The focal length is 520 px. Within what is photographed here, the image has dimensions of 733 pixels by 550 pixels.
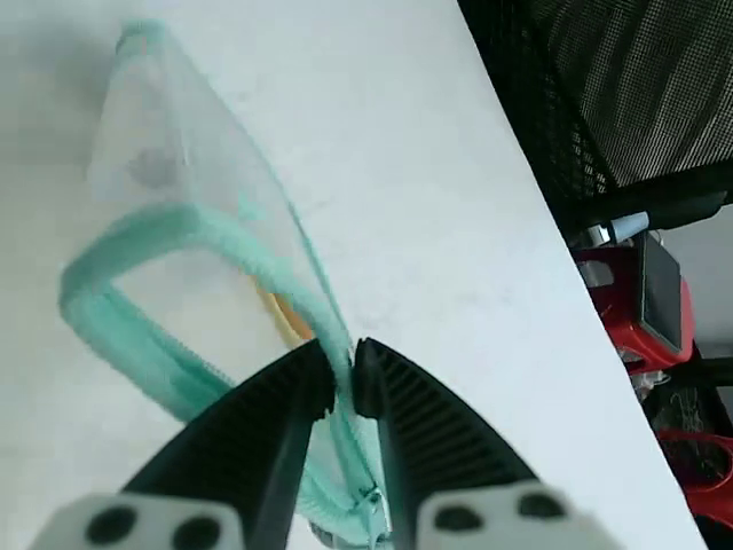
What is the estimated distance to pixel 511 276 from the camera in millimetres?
466

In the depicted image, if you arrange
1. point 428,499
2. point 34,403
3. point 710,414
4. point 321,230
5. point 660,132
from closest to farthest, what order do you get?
point 428,499, point 34,403, point 321,230, point 660,132, point 710,414

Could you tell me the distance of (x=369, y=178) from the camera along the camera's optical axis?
1.263 feet

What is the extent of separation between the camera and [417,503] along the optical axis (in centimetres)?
8.1

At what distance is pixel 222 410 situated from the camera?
104mm

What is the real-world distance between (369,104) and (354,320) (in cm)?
17.3

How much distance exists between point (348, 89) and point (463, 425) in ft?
1.101

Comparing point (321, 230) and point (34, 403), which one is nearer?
point (34, 403)

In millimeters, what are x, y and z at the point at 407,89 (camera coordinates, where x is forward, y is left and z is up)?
(438, -40, 149)

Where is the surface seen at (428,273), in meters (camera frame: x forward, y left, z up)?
(0.400, -0.053, -0.005)

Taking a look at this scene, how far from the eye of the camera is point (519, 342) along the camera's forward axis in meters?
0.450

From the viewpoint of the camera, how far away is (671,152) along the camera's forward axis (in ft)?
2.061

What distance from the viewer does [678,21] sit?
561mm

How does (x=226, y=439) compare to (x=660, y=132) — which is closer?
(x=226, y=439)

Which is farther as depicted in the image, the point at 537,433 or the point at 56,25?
the point at 537,433

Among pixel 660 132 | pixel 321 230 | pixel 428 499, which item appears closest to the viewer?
pixel 428 499

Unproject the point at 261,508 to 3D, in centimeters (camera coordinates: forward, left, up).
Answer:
(8.1, 1.5, -3.7)

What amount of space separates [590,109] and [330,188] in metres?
0.484

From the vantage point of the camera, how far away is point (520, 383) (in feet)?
1.434

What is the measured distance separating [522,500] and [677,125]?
2.180 ft

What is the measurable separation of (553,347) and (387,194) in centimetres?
22.1

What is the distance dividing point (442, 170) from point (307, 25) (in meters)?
0.156

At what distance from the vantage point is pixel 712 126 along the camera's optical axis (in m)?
0.568
